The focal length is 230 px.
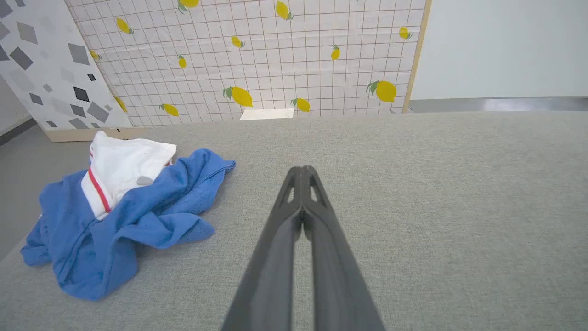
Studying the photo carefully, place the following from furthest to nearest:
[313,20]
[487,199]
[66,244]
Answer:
[313,20], [487,199], [66,244]

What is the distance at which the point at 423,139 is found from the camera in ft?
1.140

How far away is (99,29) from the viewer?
809 mm

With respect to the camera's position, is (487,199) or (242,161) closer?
(487,199)

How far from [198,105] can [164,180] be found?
83.8 centimetres

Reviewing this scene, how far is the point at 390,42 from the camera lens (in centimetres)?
78.5

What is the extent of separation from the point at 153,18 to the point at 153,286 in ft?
3.023

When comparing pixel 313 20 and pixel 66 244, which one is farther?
pixel 313 20

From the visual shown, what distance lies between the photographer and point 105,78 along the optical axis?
935 millimetres

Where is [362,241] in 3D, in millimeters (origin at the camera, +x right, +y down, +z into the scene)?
(70, 84, 222)

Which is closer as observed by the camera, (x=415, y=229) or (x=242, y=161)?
(x=415, y=229)

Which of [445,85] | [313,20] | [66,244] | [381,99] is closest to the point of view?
[66,244]

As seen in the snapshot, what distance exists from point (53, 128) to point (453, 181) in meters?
1.744

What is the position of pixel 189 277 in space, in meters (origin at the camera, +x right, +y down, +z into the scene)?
(-0.099, 0.116, 0.211)

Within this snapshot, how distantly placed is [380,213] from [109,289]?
0.898 feet

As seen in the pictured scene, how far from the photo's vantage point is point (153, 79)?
3.046 feet

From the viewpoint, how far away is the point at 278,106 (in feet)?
3.190

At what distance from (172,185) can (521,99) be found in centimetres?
152.0

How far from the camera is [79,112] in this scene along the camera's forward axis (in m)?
1.063

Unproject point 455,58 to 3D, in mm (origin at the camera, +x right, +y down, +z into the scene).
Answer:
(708, -431, 953)

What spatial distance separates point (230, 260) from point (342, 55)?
810 millimetres

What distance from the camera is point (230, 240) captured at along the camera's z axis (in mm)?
235

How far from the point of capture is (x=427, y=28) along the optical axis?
888 millimetres
